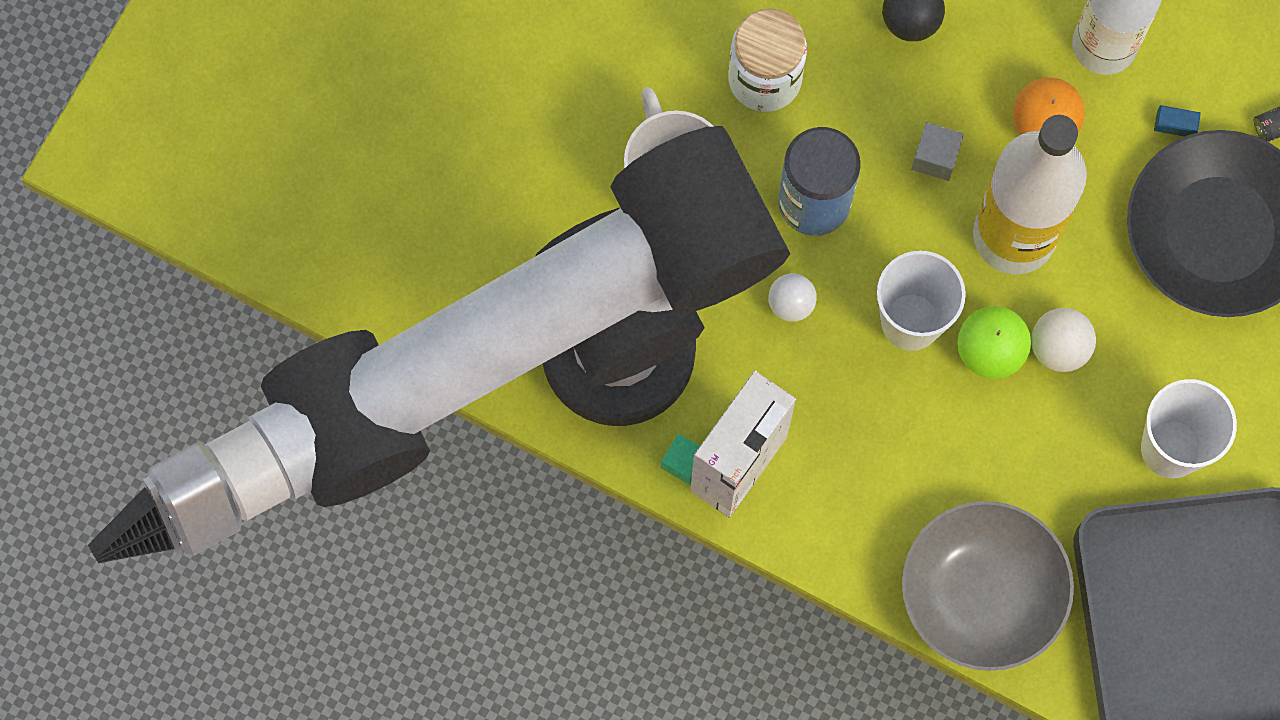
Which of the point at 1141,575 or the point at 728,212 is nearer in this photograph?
the point at 728,212

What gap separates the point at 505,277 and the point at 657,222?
15.6 centimetres

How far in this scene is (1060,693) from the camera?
2776 millimetres

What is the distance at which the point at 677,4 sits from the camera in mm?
2922

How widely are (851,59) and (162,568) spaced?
1.22 m

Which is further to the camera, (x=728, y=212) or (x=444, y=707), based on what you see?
(x=444, y=707)

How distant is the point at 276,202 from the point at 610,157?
0.30m

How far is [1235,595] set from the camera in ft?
9.17

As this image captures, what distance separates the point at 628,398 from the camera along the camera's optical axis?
2.80m

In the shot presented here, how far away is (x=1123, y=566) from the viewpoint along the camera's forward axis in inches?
110.22

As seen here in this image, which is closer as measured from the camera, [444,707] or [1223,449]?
[1223,449]

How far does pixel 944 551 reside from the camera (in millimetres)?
2795

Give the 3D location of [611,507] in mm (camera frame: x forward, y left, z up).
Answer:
(3735, 33, -173)

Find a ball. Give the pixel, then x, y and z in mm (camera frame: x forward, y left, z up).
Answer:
[792,297], at (2814, -134, 55)

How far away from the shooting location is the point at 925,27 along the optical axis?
2872 millimetres

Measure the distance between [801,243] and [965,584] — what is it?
34.1 cm

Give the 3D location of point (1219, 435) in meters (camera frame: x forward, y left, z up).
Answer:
(2.764, -0.502, -0.065)

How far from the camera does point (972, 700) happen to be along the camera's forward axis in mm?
3685
